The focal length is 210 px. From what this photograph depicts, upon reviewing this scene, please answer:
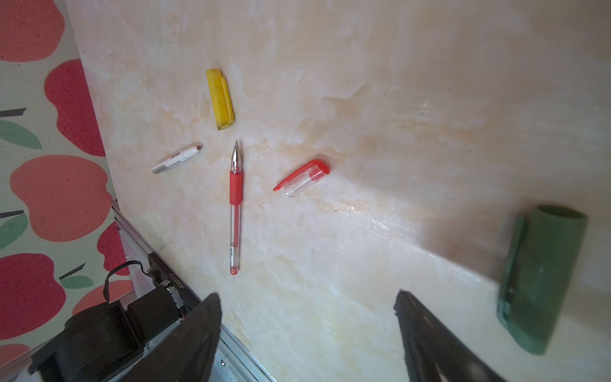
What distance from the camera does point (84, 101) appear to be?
16.88 inches

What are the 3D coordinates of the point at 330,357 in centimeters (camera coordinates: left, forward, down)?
(-2.0, 18.0, 13.6)

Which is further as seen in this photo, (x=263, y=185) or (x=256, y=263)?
(x=256, y=263)

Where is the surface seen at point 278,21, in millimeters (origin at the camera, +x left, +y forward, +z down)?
(17, 130, -92)

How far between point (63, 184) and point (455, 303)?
2.215 feet

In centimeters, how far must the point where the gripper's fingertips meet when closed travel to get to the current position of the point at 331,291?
7.1

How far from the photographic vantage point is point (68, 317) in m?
0.529

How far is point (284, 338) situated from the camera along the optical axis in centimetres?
21.4

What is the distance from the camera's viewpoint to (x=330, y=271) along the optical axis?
0.156 meters

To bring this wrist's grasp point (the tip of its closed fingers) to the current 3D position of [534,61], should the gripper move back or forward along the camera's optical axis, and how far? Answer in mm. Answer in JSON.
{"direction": "back", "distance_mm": 19}

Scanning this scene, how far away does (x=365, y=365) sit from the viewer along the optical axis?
15.9cm

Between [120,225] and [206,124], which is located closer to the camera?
[206,124]

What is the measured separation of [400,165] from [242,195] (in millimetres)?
138

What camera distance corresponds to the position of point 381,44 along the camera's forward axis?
0.101 metres

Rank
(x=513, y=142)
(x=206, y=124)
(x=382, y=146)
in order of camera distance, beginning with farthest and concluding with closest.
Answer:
(x=206, y=124), (x=382, y=146), (x=513, y=142)

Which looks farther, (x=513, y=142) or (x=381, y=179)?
(x=381, y=179)

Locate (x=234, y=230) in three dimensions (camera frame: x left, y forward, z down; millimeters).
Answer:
(69, 205, 41)

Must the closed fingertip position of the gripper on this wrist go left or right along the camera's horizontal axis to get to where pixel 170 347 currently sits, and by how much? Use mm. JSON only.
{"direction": "left", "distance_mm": 43}

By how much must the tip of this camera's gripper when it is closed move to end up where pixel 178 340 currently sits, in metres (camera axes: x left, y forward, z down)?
(0.043, -0.026, -0.003)

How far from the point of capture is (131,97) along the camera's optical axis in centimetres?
28.3

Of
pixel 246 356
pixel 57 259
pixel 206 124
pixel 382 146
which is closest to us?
pixel 382 146

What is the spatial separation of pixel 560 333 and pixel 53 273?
792 millimetres

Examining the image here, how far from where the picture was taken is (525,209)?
0.087m

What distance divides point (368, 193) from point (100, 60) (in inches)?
16.91

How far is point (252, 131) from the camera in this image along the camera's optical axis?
0.547 ft

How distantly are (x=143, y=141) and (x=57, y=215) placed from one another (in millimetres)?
358

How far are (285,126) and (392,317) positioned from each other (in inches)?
5.31
